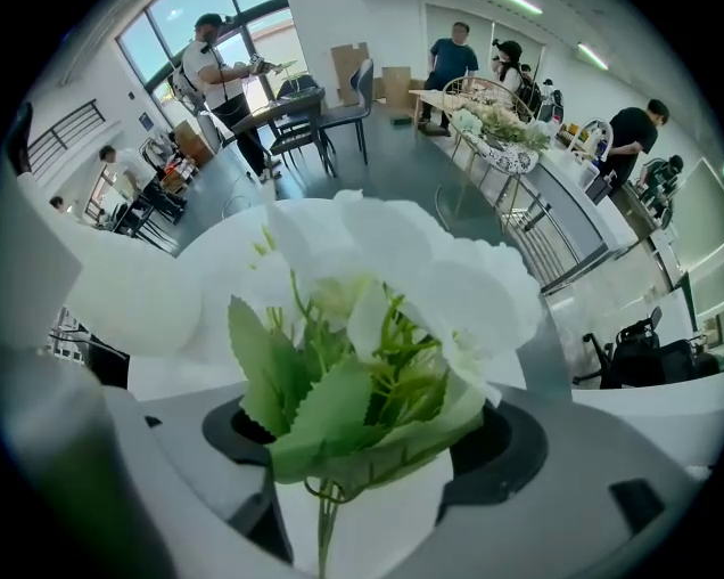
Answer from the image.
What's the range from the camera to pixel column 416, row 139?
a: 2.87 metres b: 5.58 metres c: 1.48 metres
c

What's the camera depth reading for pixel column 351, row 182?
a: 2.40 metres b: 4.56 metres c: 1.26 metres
c

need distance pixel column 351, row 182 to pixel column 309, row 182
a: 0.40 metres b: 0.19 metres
a

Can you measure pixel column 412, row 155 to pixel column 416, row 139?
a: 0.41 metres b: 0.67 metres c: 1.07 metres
a

